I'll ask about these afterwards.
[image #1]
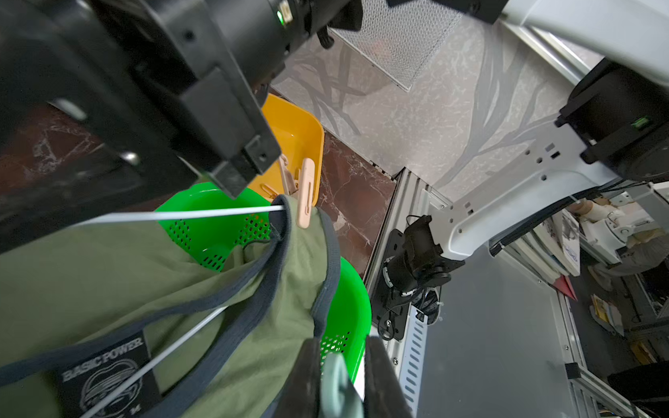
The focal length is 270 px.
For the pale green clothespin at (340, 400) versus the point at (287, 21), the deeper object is the point at (287, 21).
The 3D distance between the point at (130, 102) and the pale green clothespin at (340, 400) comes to 10.2 centimeters.
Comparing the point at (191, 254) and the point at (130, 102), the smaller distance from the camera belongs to the point at (130, 102).
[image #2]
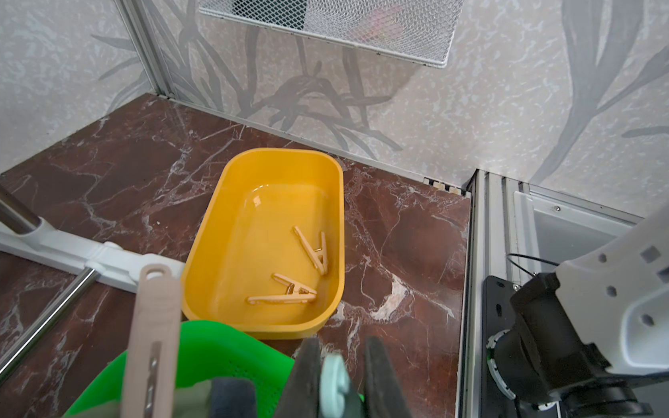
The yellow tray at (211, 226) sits 32.2 centimeters from the camera.
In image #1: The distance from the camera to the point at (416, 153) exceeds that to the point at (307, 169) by 45.1 centimeters.
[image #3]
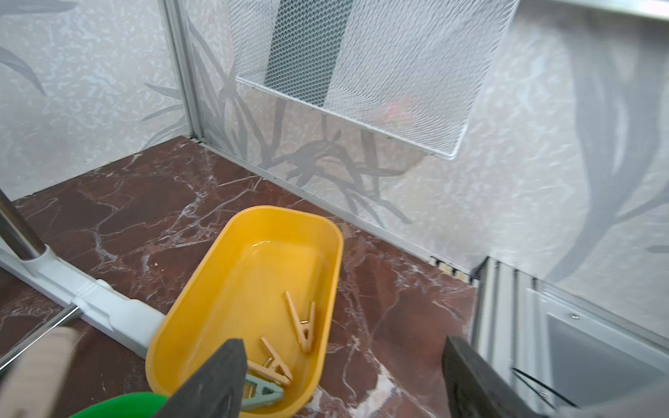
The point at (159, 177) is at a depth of 53.5 centimeters.
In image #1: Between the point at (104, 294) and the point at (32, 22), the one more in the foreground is the point at (32, 22).
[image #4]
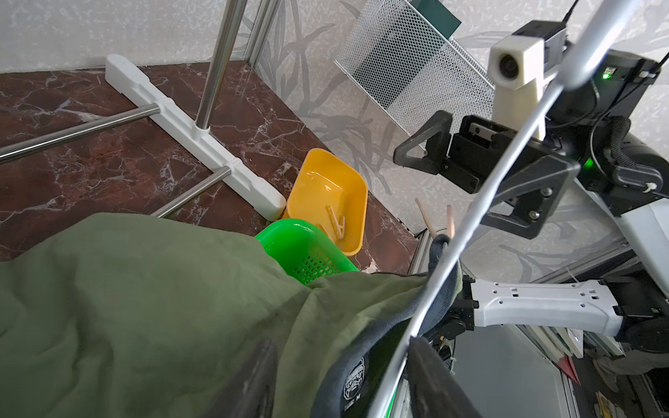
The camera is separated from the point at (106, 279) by 26.2 centimeters.
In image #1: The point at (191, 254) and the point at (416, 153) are 54.7 centimeters apart.
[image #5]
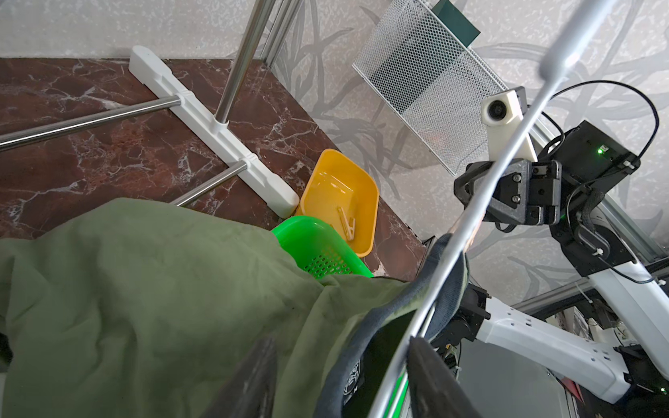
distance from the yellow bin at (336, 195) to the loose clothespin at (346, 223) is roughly 8.0 centimeters
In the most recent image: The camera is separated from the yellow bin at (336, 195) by 64.0 centimeters.
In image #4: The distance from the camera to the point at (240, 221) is 48.4 centimeters.
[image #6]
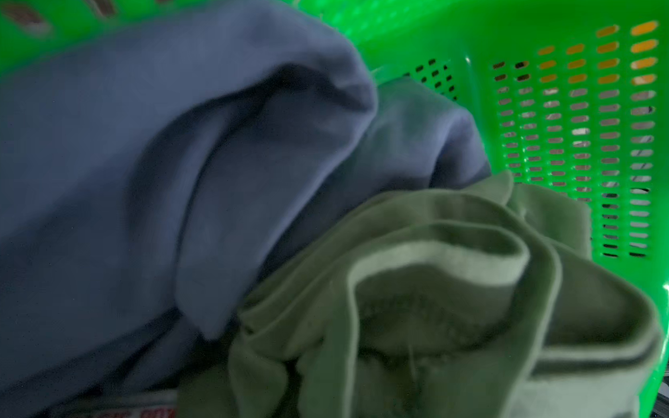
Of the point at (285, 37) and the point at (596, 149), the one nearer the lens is the point at (285, 37).
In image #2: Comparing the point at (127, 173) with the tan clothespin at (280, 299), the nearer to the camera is the tan clothespin at (280, 299).
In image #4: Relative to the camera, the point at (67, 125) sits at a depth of 41.4 centimeters.
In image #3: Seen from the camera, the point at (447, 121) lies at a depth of 31.9 centimeters.
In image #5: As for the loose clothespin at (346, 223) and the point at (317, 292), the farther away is the loose clothespin at (346, 223).
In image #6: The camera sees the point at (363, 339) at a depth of 7.7 centimeters.
